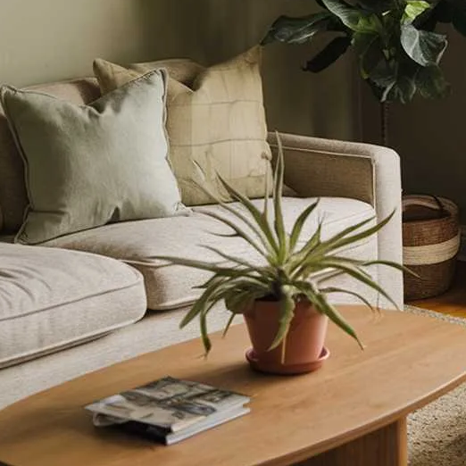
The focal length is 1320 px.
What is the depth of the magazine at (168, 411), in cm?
239.5
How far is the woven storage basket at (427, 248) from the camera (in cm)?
460.2
